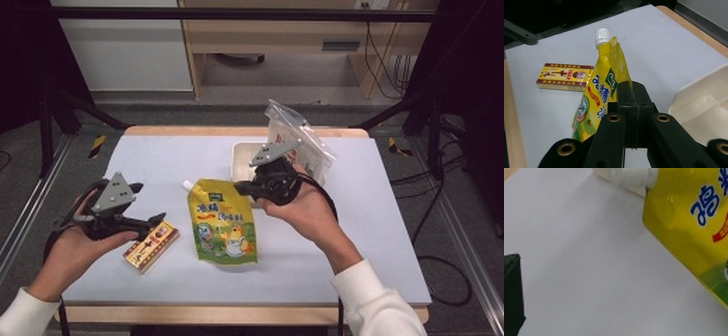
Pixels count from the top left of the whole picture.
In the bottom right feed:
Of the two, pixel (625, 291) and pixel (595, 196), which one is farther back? pixel (595, 196)
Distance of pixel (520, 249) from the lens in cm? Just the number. 36
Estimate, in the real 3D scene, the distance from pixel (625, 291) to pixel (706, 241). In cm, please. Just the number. 13
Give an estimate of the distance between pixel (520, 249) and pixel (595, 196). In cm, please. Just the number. 12
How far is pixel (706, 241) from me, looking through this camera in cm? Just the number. 19
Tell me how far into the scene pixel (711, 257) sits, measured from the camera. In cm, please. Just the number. 19
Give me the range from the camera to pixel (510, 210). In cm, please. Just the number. 40
